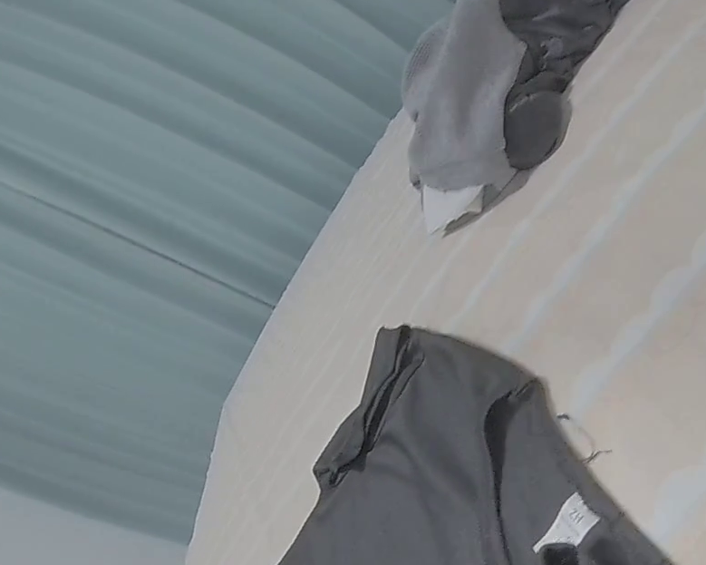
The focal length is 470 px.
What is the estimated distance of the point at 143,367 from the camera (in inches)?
74.79

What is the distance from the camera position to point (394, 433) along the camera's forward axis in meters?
0.340

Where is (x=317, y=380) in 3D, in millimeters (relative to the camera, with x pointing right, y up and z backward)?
(-51, -132, -650)

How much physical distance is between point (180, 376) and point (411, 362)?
1767mm

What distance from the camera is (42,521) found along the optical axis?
204.9 cm

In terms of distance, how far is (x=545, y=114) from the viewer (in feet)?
1.206

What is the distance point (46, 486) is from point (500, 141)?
2.645 meters

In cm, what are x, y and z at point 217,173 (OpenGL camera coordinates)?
(-44.6, 36.5, -161.4)

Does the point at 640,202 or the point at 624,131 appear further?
the point at 624,131

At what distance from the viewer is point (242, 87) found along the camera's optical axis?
150.9cm

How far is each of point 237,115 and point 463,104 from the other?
51.26 inches

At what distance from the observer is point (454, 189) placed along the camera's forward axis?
0.413 m

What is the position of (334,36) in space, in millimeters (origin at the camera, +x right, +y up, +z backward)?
(-78, 754, -1463)

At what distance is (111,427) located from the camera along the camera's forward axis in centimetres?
202.1

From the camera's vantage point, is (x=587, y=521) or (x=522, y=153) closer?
(x=587, y=521)

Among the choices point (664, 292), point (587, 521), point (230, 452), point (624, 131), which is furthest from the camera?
point (230, 452)

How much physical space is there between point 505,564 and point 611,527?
61mm

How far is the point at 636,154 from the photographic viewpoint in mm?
267

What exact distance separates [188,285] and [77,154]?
591 mm

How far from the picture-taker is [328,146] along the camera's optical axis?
5.252 ft

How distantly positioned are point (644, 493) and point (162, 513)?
2673mm

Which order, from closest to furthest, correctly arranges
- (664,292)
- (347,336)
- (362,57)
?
(664,292) → (347,336) → (362,57)
